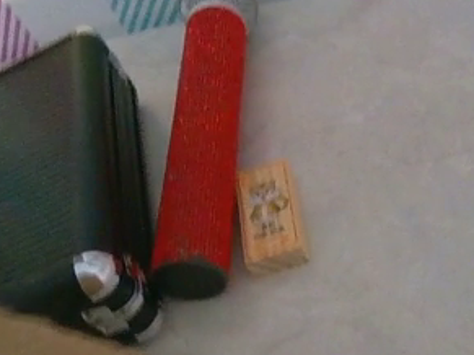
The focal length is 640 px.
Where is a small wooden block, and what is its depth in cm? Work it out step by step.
Location: (271, 217)
Endpoints: (240, 223), (301, 211)
Size in pixels = sqrt((301 - 240)^2 + (223 - 211)^2) = 62 px
Physical size: about 3.1 cm
Depth = focal length * physical size / size in pixels = 640 * 3.1 / 62 = 32.0 cm
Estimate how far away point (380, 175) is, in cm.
32.6
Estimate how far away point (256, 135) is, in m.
0.38
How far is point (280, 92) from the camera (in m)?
0.39
